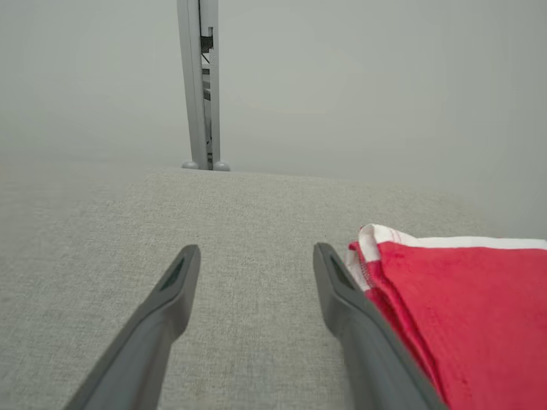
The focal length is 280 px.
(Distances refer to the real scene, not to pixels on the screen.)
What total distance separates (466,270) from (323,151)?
1.676 ft

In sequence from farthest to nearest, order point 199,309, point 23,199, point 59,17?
point 59,17
point 23,199
point 199,309

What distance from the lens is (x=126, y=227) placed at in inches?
9.68

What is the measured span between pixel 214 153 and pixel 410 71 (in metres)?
0.431

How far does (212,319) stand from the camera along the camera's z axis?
179 mm

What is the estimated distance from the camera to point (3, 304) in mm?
167

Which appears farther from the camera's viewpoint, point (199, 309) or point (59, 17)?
point (59, 17)

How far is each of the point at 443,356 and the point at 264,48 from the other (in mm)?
570

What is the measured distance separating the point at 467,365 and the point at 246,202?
0.229 metres

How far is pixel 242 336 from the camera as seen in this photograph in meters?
0.173

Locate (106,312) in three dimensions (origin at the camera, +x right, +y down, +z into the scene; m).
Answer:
(-0.110, 0.071, 0.172)

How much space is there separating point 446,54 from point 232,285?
599 mm

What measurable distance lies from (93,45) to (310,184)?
498 mm

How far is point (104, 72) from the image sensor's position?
545 millimetres

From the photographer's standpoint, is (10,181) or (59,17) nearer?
(10,181)

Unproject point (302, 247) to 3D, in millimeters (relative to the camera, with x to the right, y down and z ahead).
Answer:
(25, 38, 250)

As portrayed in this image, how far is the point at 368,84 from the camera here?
584 mm

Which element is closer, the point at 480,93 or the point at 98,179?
the point at 98,179

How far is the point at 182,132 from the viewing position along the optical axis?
2.032ft

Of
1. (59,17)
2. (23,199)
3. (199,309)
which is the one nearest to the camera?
(199,309)

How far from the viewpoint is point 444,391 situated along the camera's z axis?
4.42 inches

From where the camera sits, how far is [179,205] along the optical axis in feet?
0.941

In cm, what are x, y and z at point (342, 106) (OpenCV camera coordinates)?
(13.9, -20.2, 60.6)
